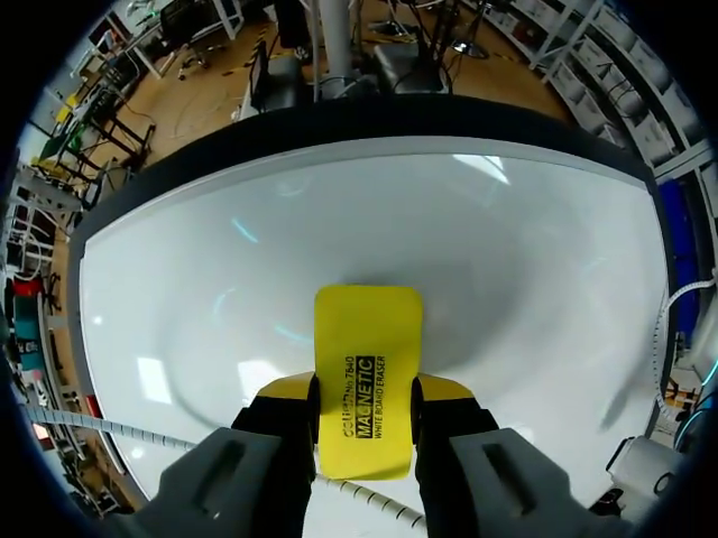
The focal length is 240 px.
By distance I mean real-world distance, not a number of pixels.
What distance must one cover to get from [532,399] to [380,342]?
0.13 metres

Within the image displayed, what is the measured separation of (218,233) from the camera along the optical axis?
13.5 centimetres

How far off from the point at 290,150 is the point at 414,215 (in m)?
0.10

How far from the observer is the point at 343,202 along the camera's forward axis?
0.447 feet

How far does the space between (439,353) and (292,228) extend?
0.372ft

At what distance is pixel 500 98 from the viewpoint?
1006 mm

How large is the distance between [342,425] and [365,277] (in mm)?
78

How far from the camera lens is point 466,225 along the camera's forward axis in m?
0.14

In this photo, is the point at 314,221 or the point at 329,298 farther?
the point at 314,221

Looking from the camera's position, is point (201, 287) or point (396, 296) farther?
point (201, 287)

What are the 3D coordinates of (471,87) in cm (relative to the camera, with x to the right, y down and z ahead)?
(65.9, -114.8, 100.6)

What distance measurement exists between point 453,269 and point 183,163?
0.763 feet

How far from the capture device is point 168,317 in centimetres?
12.9

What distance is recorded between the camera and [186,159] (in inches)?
5.74

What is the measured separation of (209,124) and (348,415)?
5.351 ft

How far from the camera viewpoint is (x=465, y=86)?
39.58 inches

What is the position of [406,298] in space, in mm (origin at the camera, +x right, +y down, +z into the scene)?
(18, 10, 99)

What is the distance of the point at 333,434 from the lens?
88mm

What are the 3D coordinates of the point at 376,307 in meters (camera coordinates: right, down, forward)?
(0.005, 0.014, 0.098)

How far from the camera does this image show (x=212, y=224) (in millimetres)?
136

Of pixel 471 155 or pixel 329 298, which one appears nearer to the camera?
pixel 329 298
